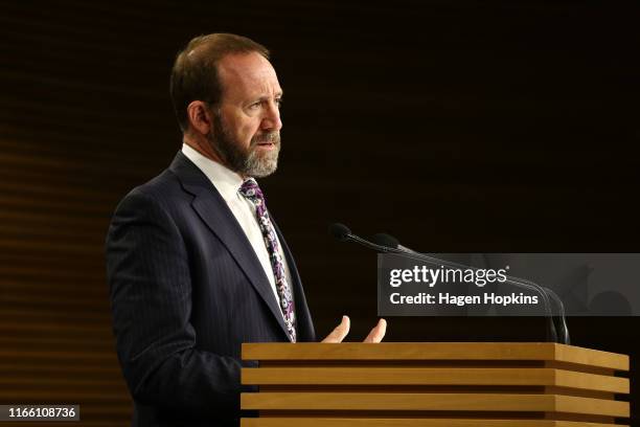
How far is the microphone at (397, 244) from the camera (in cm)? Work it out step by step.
Edge pixels: (374, 234), (417, 252)
Physical span across the line of sight: about 11.2 cm
Span in the image = sqrt((417 - 374)^2 + (252 - 234)^2) = 47 px
Focal length: about 2340 px
Distance = focal length * physical span / span in the image = 2340 * 11.2 / 47 = 557.6 cm
